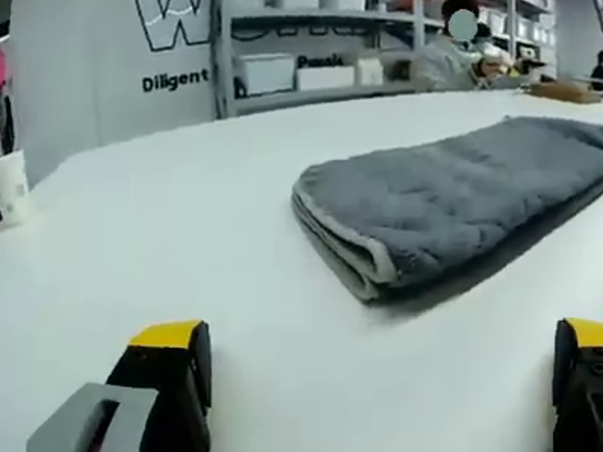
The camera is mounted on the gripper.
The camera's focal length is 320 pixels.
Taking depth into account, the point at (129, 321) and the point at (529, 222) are 26.5 cm apart.
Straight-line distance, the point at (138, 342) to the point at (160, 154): 49.9 cm.
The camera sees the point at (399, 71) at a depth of 264.9 cm.
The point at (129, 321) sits 15.7 cm from the camera.
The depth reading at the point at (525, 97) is 91.8 cm.
